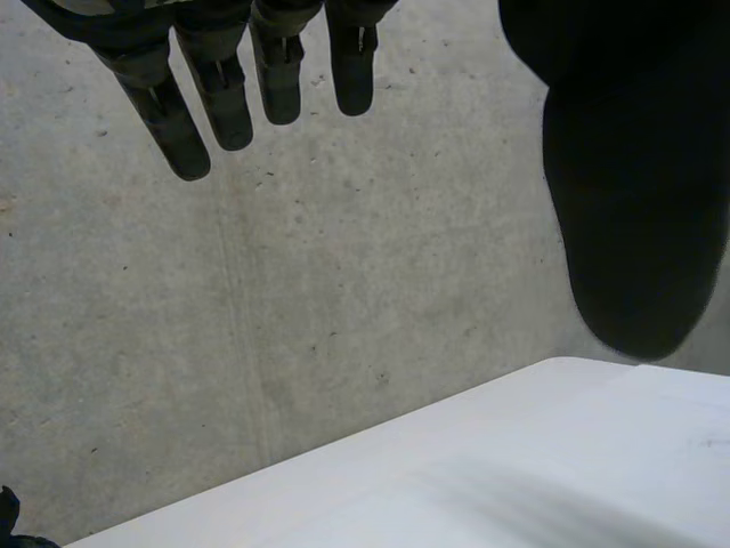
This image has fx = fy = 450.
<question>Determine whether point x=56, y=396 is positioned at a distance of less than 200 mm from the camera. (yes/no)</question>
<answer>no</answer>
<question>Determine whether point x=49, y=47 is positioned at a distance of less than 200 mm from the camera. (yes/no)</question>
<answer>no</answer>
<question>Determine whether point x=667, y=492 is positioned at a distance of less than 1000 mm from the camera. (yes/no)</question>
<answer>yes</answer>
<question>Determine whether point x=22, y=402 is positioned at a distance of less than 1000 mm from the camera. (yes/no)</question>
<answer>yes</answer>
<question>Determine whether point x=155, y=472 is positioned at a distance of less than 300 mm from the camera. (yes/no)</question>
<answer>no</answer>
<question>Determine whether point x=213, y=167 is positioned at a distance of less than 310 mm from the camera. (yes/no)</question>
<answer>no</answer>
